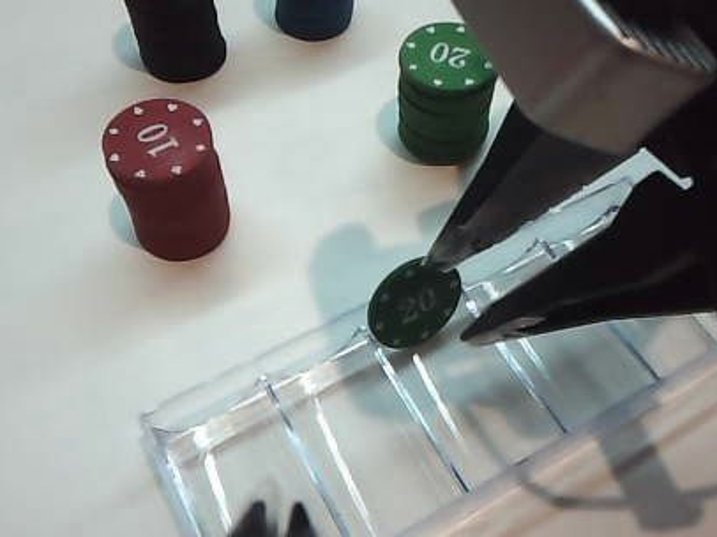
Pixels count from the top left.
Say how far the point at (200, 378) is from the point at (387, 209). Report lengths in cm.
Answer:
10.4
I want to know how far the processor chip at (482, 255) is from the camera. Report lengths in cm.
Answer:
not in frame
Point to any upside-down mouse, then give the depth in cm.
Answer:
not in view
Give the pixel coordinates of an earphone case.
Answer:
no earphone case visible
